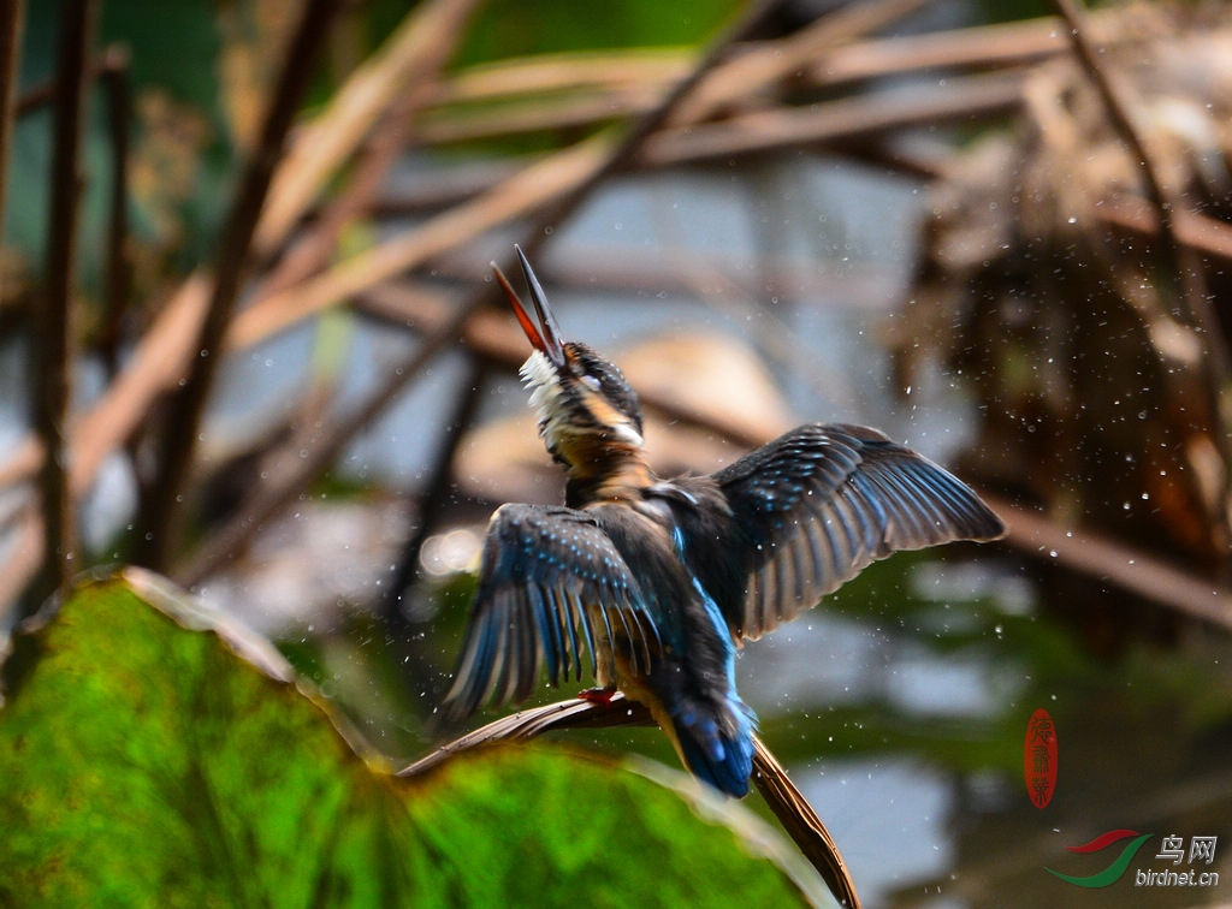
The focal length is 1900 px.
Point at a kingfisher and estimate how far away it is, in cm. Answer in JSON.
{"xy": [677, 553], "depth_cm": 54.9}
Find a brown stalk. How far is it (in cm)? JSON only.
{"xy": [638, 714], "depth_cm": 54.9}
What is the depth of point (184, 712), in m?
0.480
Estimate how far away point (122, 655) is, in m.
0.478
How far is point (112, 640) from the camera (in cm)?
47.7
